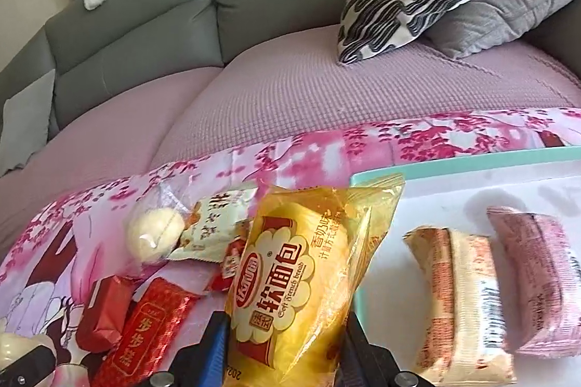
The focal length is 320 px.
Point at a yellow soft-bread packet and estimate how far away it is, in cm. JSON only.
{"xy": [313, 240], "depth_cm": 10.4}
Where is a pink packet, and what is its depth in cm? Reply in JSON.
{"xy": [543, 313], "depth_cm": 11.5}
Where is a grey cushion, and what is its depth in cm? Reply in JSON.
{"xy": [474, 20], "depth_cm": 32.3}
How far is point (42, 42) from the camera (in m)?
0.904
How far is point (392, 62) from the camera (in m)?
0.394
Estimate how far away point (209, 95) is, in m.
0.555
